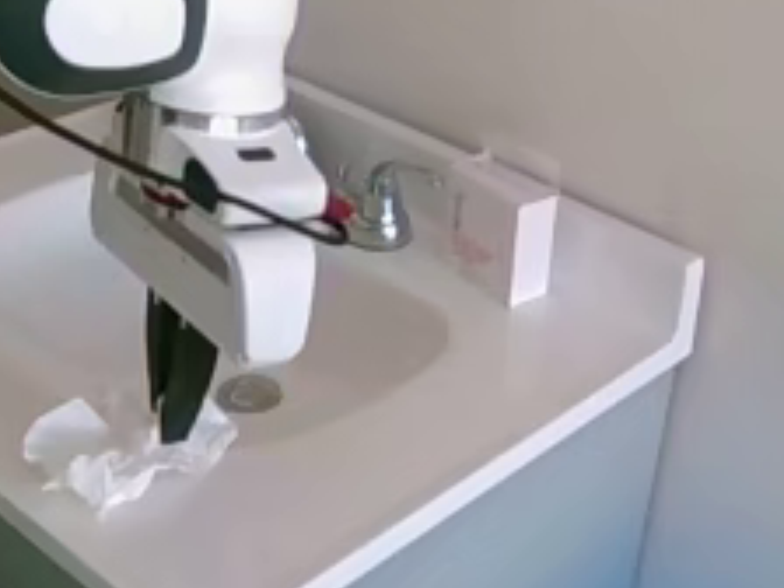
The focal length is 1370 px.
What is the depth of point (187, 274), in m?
0.77
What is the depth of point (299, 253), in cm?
72.5
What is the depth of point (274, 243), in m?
0.72
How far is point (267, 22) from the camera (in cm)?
70.8
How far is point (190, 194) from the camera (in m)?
0.72
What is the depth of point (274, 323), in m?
0.73
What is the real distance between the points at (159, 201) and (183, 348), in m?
0.09
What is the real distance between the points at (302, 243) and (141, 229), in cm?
12.8
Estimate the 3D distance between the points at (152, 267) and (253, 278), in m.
0.11
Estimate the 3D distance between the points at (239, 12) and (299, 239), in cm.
12.0
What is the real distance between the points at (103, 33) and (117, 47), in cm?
1.0
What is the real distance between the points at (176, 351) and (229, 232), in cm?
12.2
